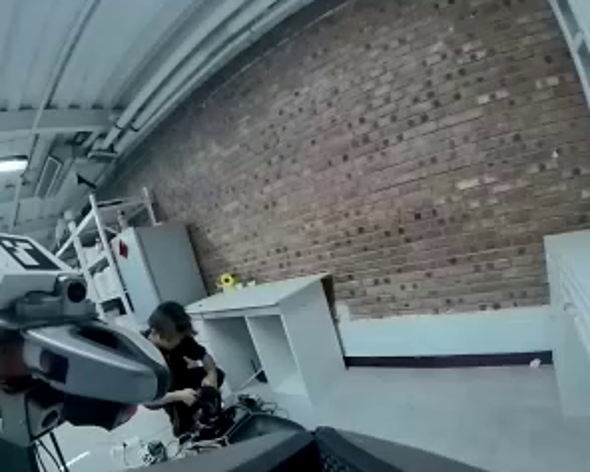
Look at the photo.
How far is point (210, 64) from me, looking through this camera? I need it in meters. Answer in JSON.
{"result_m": 2.25}

Let me know the depth of point (373, 156). I need it in meters. Answer in JSON.
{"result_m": 1.82}

Identify whichever of point (150, 373) and point (256, 379) lies farther from the camera. Answer in JSON.
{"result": "point (256, 379)"}

